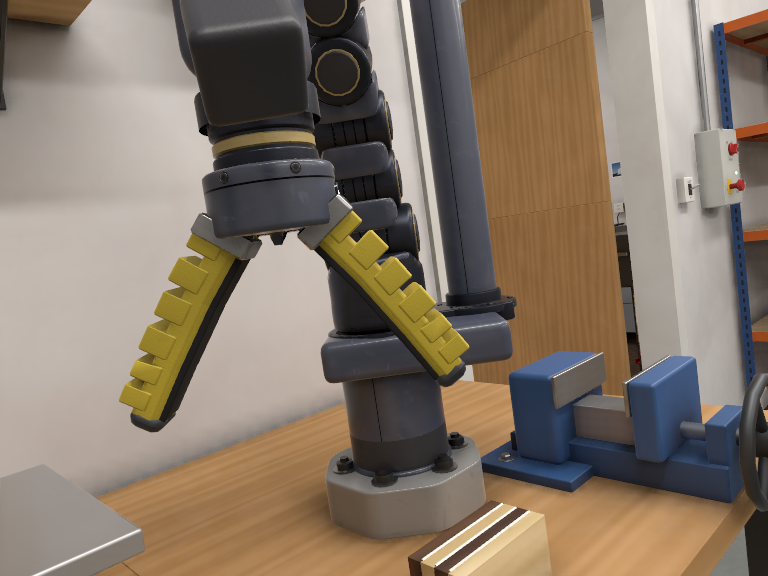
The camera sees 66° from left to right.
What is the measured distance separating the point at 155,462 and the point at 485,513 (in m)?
0.539

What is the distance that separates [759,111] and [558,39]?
138.0cm

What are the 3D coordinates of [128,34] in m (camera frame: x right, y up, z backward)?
(-0.353, 0.350, -0.822)

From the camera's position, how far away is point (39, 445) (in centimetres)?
73.0

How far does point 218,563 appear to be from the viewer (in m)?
0.549

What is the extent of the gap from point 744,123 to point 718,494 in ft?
8.988

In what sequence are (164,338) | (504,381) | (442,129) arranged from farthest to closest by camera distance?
(504,381) → (442,129) → (164,338)

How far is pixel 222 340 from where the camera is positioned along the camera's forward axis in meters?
0.902

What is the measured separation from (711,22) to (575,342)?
1450mm

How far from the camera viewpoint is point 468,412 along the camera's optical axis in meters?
0.888

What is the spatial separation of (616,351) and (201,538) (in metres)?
1.916

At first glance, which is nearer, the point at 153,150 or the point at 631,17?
the point at 153,150

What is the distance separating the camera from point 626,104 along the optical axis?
6.842 feet

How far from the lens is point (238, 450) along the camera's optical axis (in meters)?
0.865

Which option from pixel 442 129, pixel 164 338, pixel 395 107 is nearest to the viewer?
pixel 164 338

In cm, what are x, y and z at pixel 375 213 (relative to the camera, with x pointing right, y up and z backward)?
(-0.8, 7.1, -56.5)

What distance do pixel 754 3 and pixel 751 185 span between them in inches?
36.54

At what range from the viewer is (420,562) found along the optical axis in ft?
1.353

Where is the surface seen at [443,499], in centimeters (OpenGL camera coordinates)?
(5.5, -19.5, -54.8)

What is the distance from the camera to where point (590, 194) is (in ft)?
7.176

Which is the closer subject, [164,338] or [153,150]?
[164,338]

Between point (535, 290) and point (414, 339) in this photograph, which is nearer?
point (414, 339)

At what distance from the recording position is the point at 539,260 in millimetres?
2416
